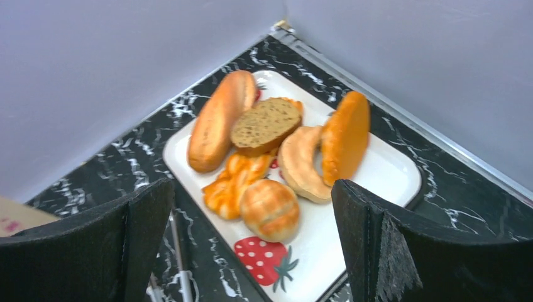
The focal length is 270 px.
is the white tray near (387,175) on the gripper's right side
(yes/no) Yes
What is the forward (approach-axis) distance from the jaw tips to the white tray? ~0.130 meters
